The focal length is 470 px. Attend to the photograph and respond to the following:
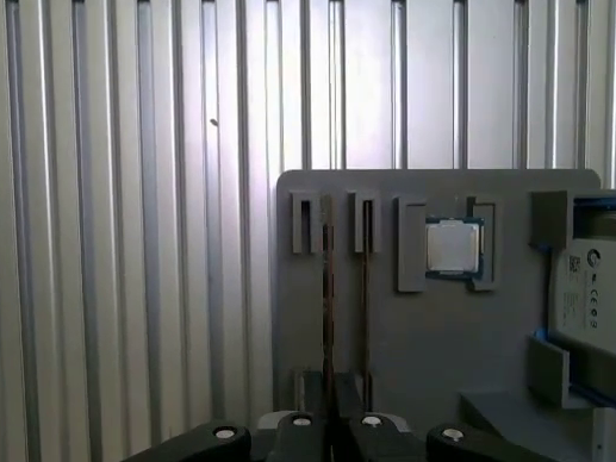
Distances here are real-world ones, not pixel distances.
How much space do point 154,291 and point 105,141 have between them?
0.10 m

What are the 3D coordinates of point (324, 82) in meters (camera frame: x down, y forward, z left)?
(-0.093, 0.297, -0.010)

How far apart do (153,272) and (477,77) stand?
240 millimetres

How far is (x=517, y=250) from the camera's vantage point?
0.30m

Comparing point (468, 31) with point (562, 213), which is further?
point (468, 31)

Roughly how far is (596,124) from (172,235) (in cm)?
28.1

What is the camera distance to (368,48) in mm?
298

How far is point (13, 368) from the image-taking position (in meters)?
0.29

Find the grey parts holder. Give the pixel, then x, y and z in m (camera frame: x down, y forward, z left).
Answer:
[435, 344], at (0.072, 0.299, -0.081)

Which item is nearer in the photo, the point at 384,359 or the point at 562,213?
the point at 562,213

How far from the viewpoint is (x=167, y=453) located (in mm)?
93

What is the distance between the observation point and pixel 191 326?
29.7cm

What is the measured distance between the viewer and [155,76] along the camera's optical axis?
0.29 meters

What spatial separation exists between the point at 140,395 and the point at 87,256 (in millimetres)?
96

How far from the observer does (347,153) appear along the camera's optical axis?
0.30m

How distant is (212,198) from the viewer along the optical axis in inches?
11.63

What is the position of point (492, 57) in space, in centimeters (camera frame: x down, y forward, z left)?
(-11.0, 30.3, -11.7)
